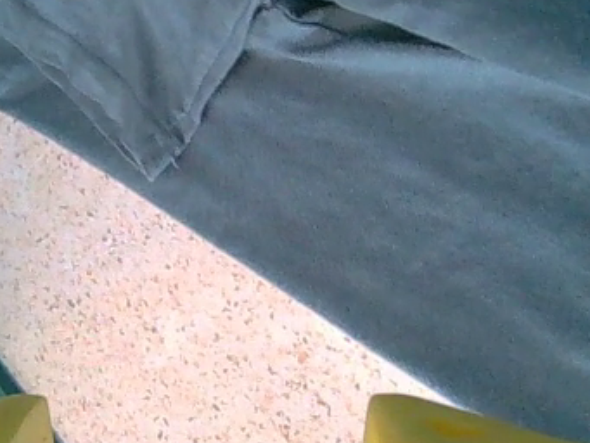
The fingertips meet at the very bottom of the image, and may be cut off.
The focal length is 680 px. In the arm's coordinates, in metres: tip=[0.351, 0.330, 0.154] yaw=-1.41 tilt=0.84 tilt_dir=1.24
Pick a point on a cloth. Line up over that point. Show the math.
Cloth: at (395, 19)
Going straight down, the gripper lands at: (543, 258)
Gap right in the picture ≈ -0.045 m
Gap up in the picture ≈ 0.069 m
Picture right, in the arm's axes = (cos(yaw), sin(yaw)) = (cos(-1.41), sin(-1.41)) = (0.160, -0.987)
Picture up, in the arm's axes = (-sin(yaw), cos(yaw)) = (0.987, 0.160)
Move = gap right × picture right + gap up × picture up = -0.045 × (0.160, -0.987) + 0.069 × (0.987, 0.160) = (0.061, 0.055) m
Goal = tip + move = (0.351, 0.330) + (0.061, 0.055) = (0.412, 0.385) m
Distance to move = √(0.061² + 0.055²) = 0.082 m
Already lined up (within 0.02 m)? 0.082 ≥ 0.02, so no
